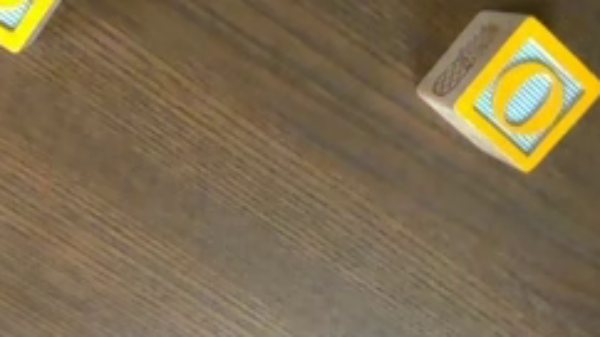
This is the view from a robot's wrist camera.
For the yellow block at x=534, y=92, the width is 0.031 m.
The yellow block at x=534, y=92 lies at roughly 0.213 m from the camera.
